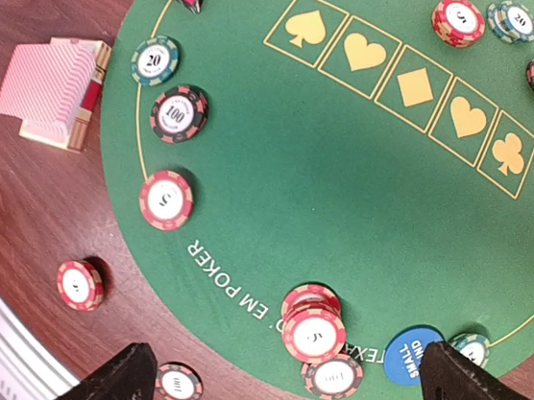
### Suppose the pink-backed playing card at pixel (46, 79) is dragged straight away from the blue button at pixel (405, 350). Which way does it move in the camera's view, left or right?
left

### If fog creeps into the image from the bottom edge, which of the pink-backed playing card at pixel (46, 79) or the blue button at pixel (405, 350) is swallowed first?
the blue button

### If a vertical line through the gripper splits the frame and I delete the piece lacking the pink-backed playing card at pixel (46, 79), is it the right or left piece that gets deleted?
right

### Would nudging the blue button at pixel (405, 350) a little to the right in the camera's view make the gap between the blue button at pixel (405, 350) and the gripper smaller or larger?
larger

